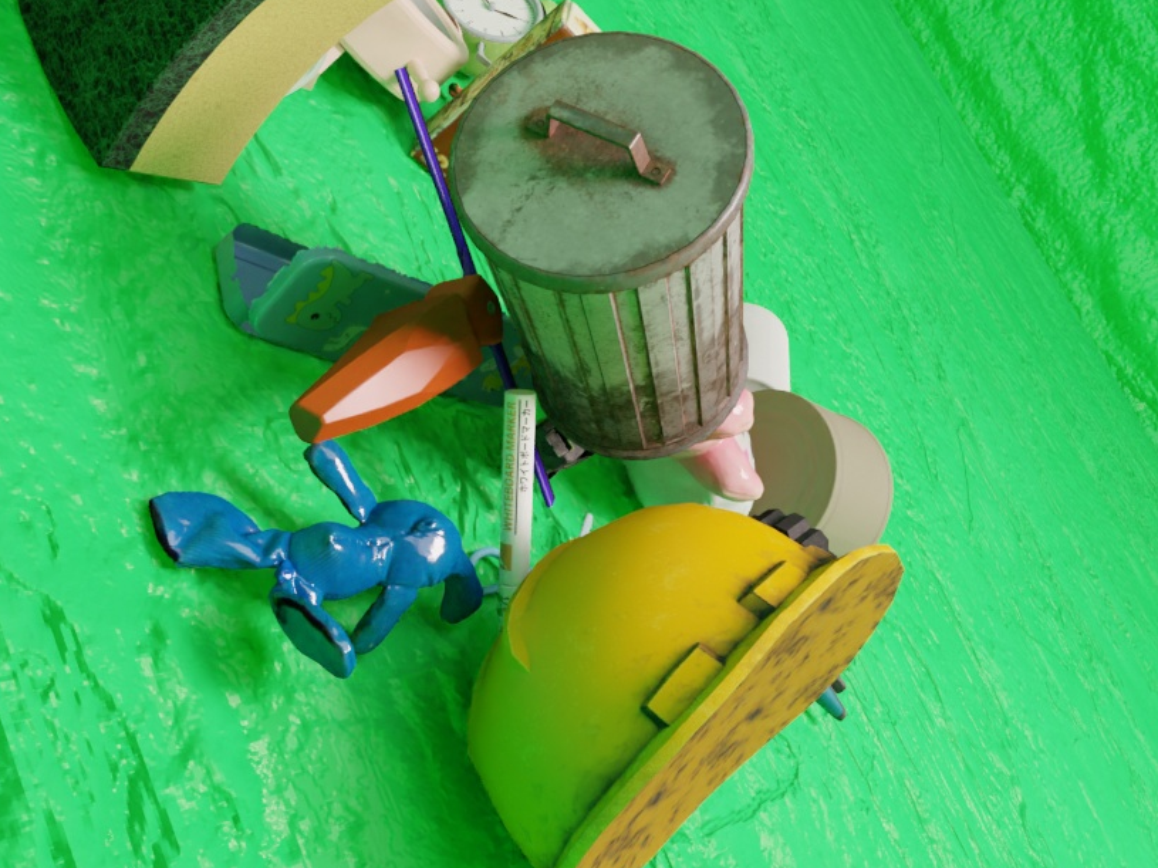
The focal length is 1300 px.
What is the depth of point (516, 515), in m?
0.661
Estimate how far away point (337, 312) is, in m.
0.687
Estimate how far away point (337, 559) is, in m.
0.561
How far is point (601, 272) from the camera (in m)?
0.565
